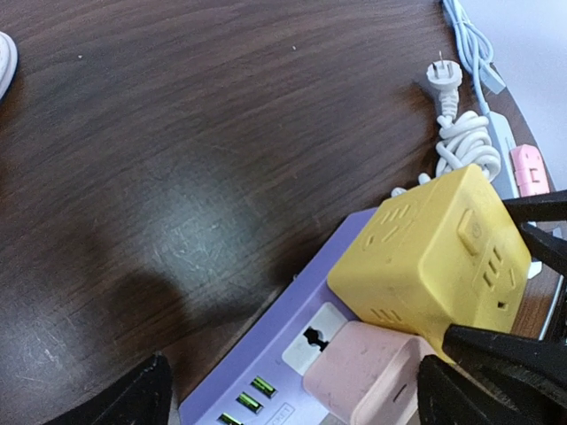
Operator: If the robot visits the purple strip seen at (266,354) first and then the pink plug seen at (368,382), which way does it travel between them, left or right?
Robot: right
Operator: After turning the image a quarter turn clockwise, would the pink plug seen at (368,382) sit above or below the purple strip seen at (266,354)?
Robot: below
